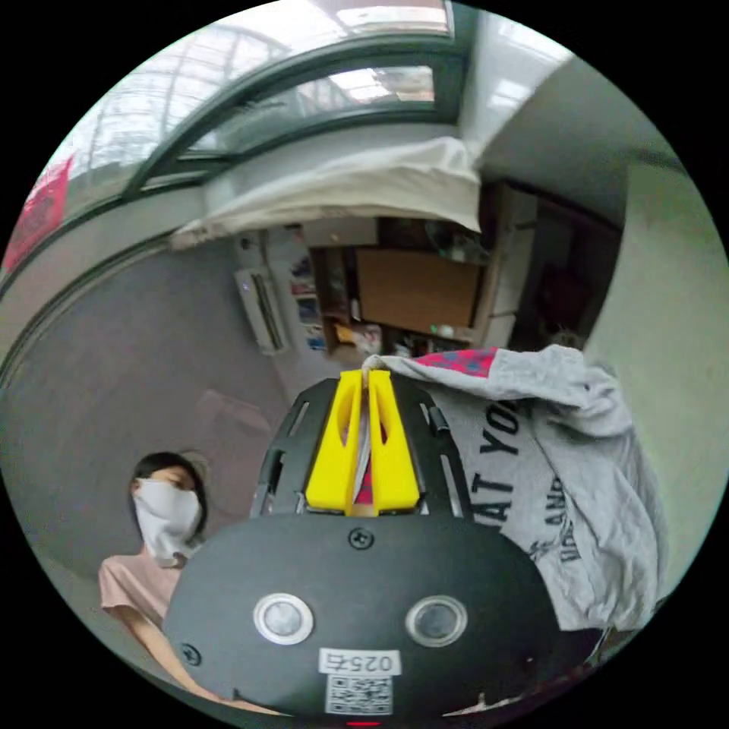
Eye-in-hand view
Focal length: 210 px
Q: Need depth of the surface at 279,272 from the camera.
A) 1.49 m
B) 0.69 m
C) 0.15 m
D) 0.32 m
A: A) 1.49 m
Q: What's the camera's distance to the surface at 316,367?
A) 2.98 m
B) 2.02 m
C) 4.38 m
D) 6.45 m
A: B) 2.02 m
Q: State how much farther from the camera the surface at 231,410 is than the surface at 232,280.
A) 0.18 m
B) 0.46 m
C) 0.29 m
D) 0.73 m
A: C) 0.29 m
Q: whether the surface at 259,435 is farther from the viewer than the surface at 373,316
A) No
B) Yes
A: B) Yes
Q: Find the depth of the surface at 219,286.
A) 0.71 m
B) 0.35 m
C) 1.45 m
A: C) 1.45 m
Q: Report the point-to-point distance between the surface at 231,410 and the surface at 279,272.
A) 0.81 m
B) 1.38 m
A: B) 1.38 m
